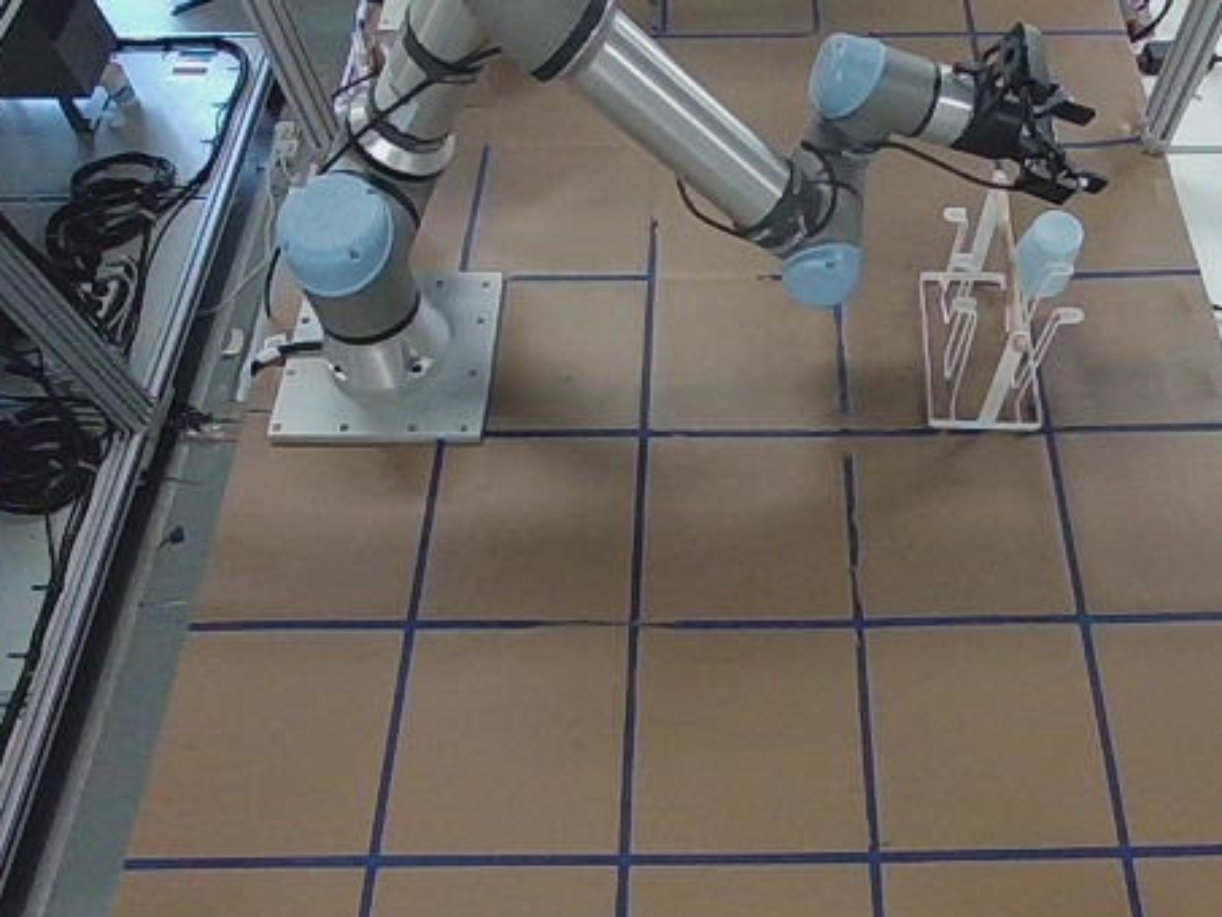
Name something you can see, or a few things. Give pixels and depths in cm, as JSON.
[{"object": "blue plastic cup", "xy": [1048, 252], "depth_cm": 112.1}, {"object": "white wire cup rack", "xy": [977, 370], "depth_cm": 120.5}]
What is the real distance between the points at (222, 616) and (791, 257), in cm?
71.2
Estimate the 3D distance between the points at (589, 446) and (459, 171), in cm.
50.0
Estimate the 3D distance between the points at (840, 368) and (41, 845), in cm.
161.3
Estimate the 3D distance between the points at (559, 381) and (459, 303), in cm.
17.4
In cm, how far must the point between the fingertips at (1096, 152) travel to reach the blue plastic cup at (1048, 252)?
11.5
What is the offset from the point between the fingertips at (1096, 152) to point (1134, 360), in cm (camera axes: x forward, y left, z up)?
16.3, -10.5, -20.2
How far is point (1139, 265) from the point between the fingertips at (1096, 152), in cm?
28.6
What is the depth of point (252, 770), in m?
0.989
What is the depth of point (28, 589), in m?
1.792
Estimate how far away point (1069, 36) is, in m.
1.528
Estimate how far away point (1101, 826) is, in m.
0.955
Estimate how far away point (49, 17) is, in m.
2.162
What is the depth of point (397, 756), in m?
0.996
